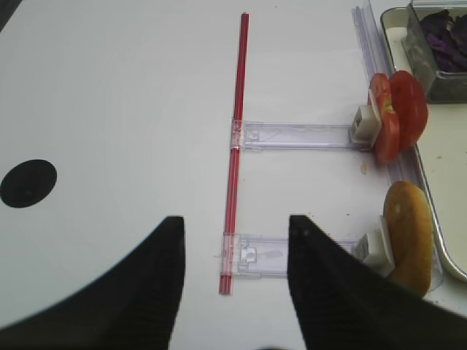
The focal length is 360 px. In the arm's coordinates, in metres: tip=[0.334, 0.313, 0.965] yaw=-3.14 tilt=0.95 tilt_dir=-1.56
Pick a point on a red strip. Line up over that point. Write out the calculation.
Red strip: pixel (230, 213)
Spot straight below the gripper: (238, 331)
Gap right in the picture ≈ -0.006 m
Gap up in the picture ≈ 0.106 m
Picture right, in the arm's axes = (cos(yaw), sin(yaw)) = (cos(-3.14), sin(-3.14)) = (-1.000, -0.002)
Picture up, in the arm's axes = (-sin(yaw), cos(yaw)) = (0.002, -1.000)
Move = gap right × picture right + gap up × picture up = -0.006 × (-1.000, -0.002) + 0.106 × (0.002, -1.000) = (0.006, -0.106) m
Target = tip + move = (0.334, 0.313) + (0.006, -0.106) = (0.340, 0.207) m
Length of the move = √(0.006² + (-0.106)²) = 0.106 m
Lined up before moving (within 0.02 m)? 0.106 ≥ 0.02, so no
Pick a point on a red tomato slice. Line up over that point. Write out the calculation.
Red tomato slice: pixel (409, 101)
Spot straight below the gripper: (238, 331)
Gap right in the picture ≈ 0.162 m
Gap up in the picture ≈ 0.182 m
Picture right, in the arm's axes = (cos(yaw), sin(yaw)) = (cos(-3.14), sin(-3.14)) = (-1.000, -0.002)
Picture up, in the arm's axes = (-sin(yaw), cos(yaw)) = (0.002, -1.000)
Move = gap right × picture right + gap up × picture up = 0.162 × (-1.000, -0.002) + 0.182 × (0.002, -1.000) = (-0.162, -0.182) m
Target = tip + move = (0.334, 0.313) + (-0.162, -0.182) = (0.172, 0.131) m
Length of the move = √((-0.162)² + (-0.182)²) = 0.244 m
Lined up before moving (within 0.02 m)? 0.244 ≥ 0.02, so no
